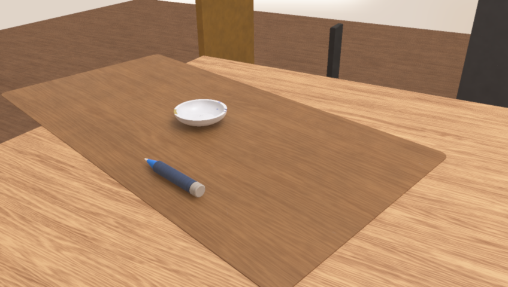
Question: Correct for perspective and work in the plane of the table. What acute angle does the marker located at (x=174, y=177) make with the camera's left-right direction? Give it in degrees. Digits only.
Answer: 43

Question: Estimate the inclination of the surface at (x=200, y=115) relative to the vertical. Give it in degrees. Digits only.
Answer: 88

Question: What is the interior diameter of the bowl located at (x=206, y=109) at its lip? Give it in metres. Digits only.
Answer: 0.073

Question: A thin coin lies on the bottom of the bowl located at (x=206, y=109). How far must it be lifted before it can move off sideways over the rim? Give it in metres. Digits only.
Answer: 0.016

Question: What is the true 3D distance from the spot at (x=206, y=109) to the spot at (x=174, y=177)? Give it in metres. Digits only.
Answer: 0.210

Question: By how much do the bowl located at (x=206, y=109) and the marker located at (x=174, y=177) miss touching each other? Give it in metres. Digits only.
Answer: 0.101

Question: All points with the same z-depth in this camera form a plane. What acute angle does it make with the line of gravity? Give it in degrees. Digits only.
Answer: 28

